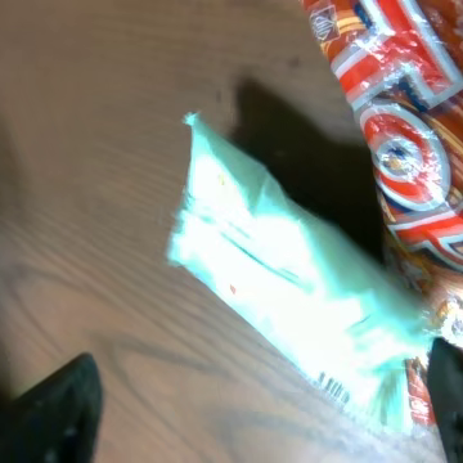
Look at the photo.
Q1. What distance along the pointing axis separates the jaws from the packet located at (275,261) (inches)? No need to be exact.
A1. approximately 2 in

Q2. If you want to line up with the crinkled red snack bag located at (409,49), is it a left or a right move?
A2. right

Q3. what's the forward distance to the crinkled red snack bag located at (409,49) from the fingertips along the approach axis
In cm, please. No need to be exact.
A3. approximately 5 cm

